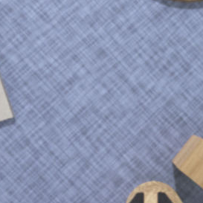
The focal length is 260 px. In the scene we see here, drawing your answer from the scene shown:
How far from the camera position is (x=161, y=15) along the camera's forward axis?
0.156 metres

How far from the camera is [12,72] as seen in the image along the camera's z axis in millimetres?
164

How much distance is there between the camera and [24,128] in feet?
0.532

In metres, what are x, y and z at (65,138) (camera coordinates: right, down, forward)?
(-0.021, 0.022, 0.160)

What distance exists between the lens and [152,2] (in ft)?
0.514

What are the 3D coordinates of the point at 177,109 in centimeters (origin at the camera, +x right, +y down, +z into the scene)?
(4.7, 0.5, 15.3)

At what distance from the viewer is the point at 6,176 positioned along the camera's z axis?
0.533ft

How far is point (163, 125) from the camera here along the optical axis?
0.504 ft

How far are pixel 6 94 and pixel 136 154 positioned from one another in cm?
8.3

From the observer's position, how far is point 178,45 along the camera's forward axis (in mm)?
154

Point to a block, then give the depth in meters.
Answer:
(200, 162), 0.130 meters

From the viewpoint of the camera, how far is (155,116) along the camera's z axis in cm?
15.4
